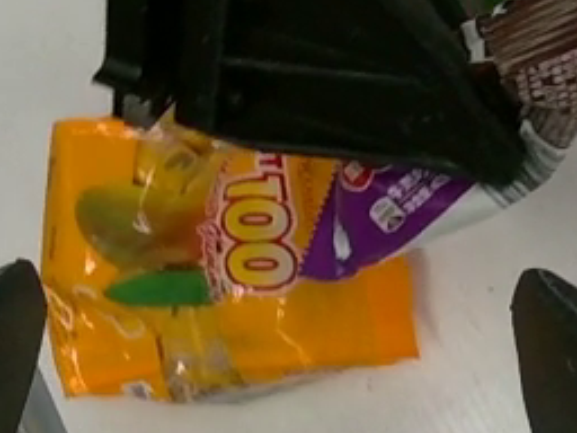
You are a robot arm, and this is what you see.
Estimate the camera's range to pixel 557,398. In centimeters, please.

roughly 12.5 centimeters

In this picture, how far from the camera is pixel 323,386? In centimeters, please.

roughly 40.1 centimeters

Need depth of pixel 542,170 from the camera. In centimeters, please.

roughly 21.4 centimeters

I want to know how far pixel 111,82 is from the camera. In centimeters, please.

roughly 20.5 centimeters

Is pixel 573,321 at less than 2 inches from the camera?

no

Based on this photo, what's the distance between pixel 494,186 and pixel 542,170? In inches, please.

roughly 0.5 inches

